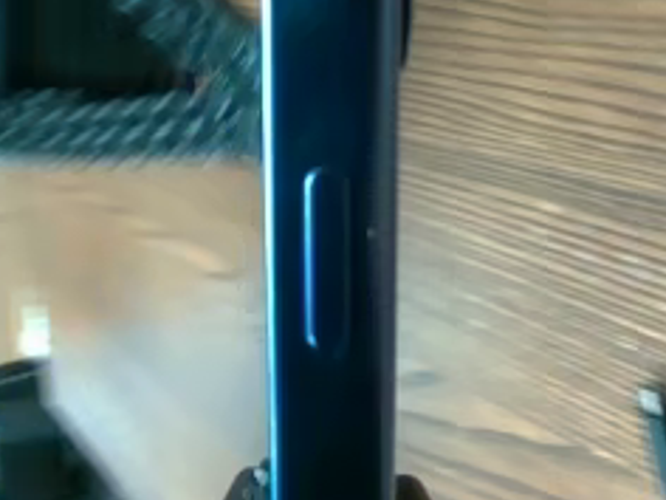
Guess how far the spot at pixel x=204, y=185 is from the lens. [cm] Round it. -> Looks like 52 cm.
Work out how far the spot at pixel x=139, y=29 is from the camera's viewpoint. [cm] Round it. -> Depth: 14 cm.
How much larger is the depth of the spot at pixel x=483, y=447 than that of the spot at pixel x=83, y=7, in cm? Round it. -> Roughly 20 cm.
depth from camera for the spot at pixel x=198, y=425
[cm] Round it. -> 60 cm, roughly.
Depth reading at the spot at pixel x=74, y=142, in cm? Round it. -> Somewhere near 15 cm.
